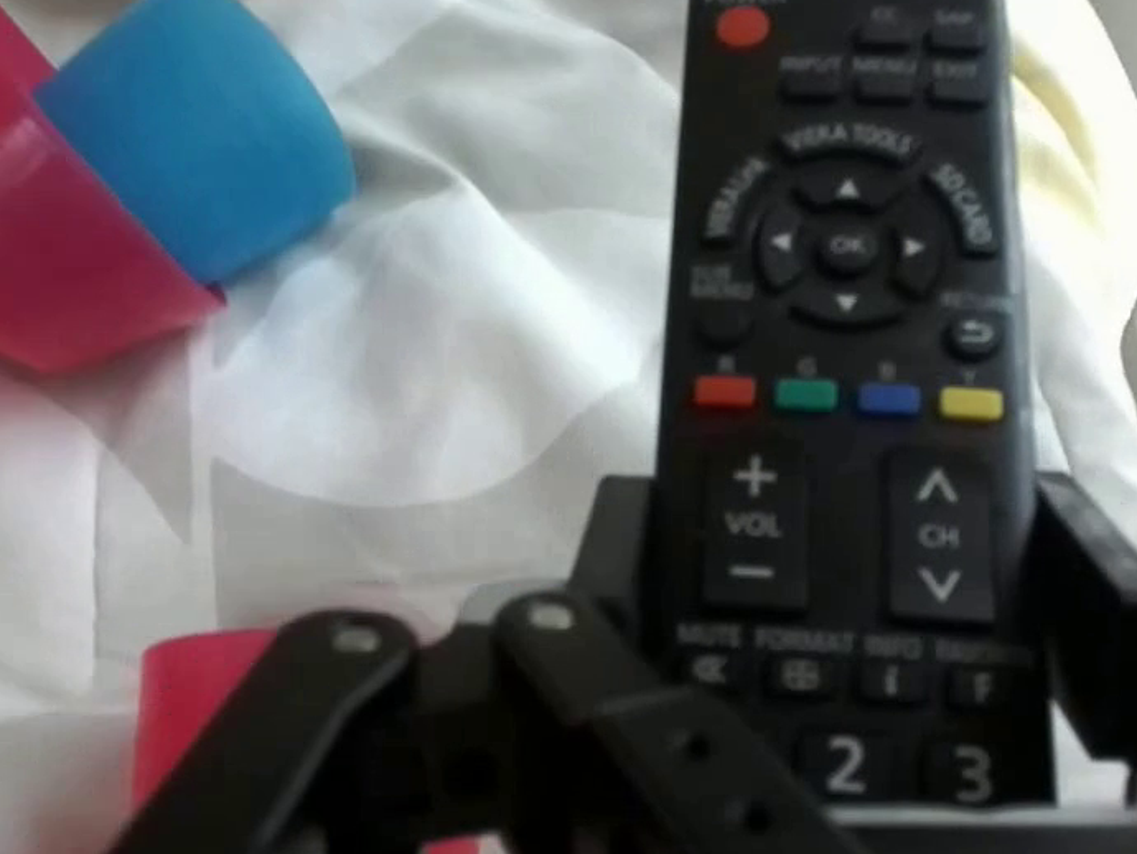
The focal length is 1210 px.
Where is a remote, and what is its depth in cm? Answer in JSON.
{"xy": [846, 389], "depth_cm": 15.6}
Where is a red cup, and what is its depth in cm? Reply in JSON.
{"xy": [193, 665], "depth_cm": 23.1}
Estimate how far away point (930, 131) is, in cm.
17.1
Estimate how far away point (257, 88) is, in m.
0.317
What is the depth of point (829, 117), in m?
0.173
